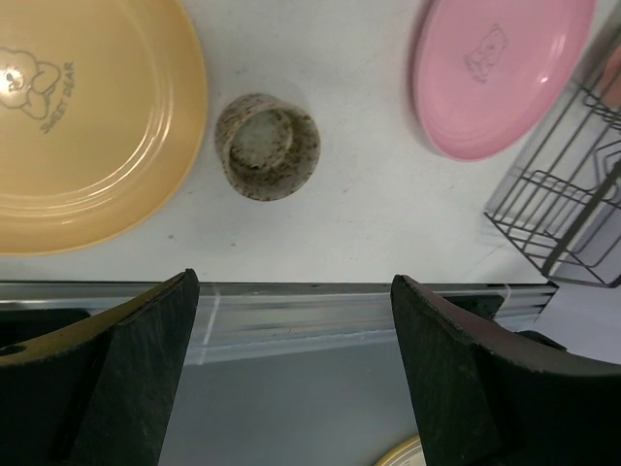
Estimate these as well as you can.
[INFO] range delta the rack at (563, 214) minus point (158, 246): 277 millimeters
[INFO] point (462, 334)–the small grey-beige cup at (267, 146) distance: 237 millimeters
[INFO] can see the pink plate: true
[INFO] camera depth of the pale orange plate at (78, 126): 231 millimeters
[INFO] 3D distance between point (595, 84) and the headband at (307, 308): not in frame
